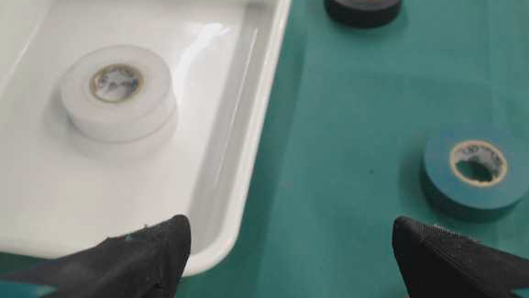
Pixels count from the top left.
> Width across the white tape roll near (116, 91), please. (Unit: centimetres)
~7.4 cm
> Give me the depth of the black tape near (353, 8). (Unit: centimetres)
~46.3 cm
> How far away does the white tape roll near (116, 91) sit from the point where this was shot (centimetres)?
~41.1 cm
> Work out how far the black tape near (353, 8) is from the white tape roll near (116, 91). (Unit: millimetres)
~196 mm
